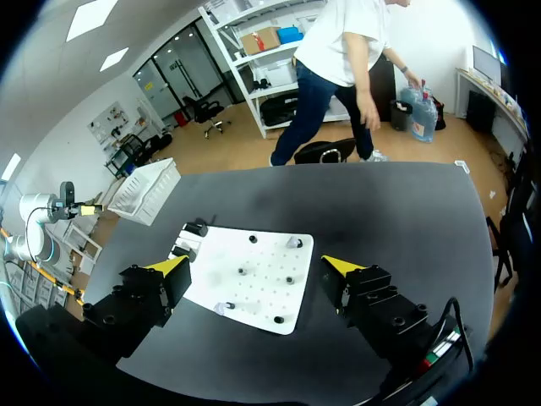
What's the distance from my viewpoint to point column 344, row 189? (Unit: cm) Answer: 31.2
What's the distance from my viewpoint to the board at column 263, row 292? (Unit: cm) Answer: 24.0
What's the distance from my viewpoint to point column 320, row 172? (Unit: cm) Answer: 36.3
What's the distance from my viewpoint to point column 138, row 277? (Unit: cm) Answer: 6.2
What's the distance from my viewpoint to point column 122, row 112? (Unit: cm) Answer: 305.4
